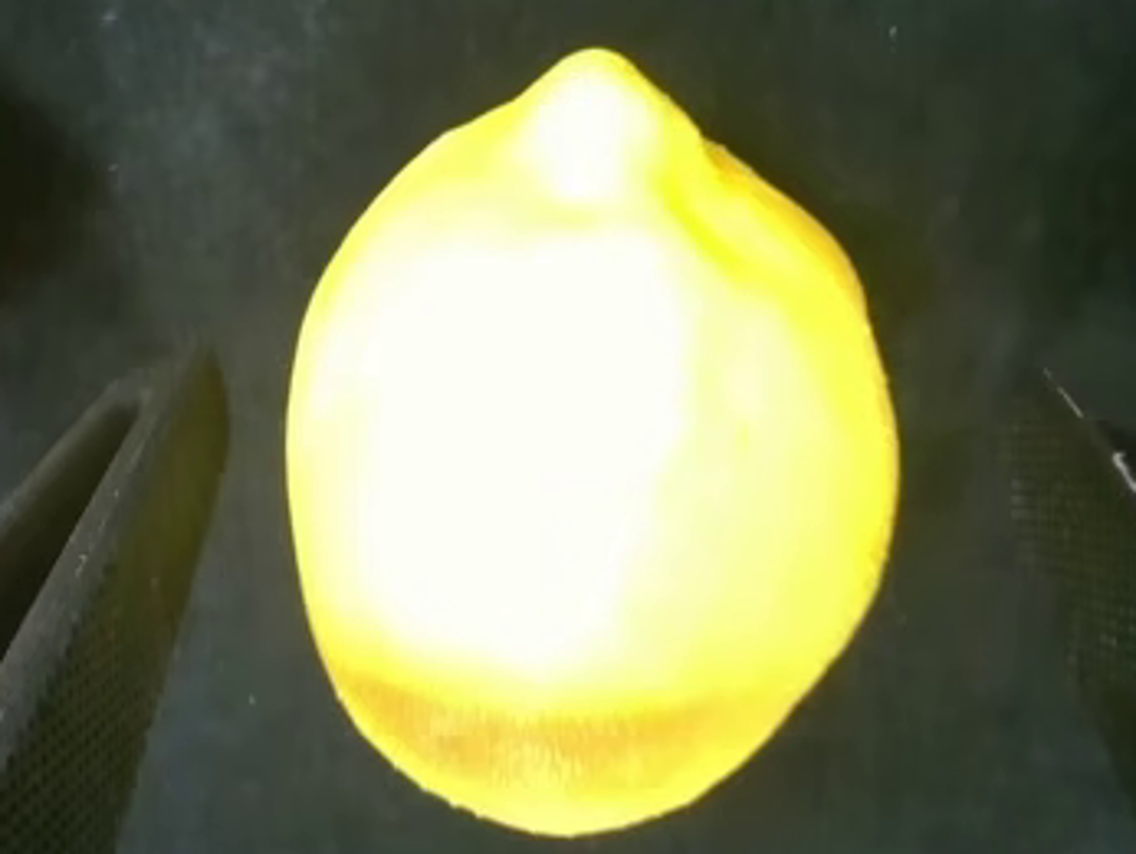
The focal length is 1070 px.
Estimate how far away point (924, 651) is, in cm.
16.2
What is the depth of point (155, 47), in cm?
12.5
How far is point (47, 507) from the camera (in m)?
0.10
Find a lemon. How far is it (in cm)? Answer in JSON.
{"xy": [592, 431], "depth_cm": 8.1}
